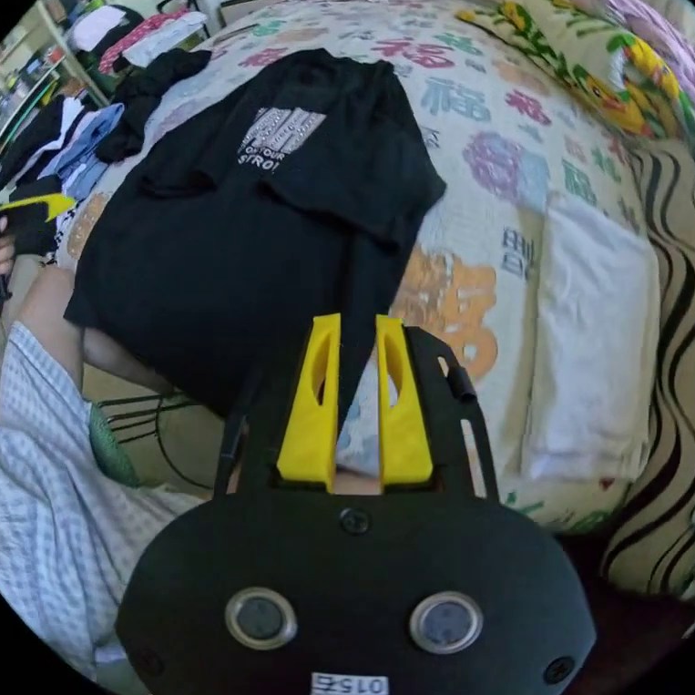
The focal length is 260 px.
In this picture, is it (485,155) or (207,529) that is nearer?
(207,529)

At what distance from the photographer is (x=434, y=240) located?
0.29 meters

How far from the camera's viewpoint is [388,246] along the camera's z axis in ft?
0.95

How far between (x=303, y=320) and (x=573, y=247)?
0.37 m

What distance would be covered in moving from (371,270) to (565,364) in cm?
26.5

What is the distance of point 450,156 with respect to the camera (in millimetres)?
305

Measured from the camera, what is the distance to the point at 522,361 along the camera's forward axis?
0.916 feet

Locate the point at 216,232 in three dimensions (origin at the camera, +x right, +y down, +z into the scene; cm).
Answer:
(-18.2, -15.3, 30.4)

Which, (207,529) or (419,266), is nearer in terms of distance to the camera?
(207,529)

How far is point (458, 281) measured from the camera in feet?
0.95

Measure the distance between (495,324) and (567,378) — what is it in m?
0.12

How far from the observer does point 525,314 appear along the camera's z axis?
28.4cm

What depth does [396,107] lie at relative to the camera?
310 millimetres

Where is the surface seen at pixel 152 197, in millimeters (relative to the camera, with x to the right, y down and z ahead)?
(-335, -243, 314)

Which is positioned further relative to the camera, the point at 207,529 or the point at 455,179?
the point at 455,179

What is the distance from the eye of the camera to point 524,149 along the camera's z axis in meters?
0.31

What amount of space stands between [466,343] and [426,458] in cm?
25.2

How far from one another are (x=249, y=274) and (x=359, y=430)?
226mm

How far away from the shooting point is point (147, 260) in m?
0.31

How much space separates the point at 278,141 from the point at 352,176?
0.506ft

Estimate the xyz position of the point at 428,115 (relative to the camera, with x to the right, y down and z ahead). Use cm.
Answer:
(13.7, -40.0, 31.5)
